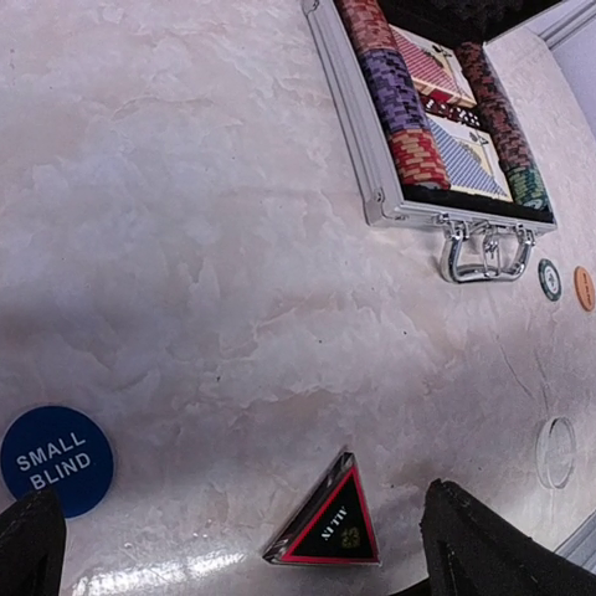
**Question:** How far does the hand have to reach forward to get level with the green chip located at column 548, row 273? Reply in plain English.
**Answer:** Around 9.7 inches to go.

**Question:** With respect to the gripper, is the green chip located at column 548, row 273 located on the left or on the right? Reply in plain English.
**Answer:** From what I can see, right.

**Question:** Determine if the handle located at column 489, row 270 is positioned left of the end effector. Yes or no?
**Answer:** No.

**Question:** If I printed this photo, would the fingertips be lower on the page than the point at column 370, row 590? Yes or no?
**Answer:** No.

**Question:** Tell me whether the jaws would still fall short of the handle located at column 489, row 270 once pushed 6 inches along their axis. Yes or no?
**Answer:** Yes.

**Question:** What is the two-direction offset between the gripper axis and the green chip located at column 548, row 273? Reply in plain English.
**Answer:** In the gripper's frame, pointing the fingers straight at the green chip located at column 548, row 273 calls for a shift of 11.3 inches to the right and 1.6 inches down.

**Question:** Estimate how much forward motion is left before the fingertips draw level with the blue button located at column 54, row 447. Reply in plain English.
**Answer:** Approximately 2.3 inches.

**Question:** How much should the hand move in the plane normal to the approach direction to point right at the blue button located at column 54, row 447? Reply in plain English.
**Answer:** It's 3.0 inches to the left and 1.6 inches down.

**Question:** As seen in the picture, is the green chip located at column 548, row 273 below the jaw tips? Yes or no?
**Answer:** No.

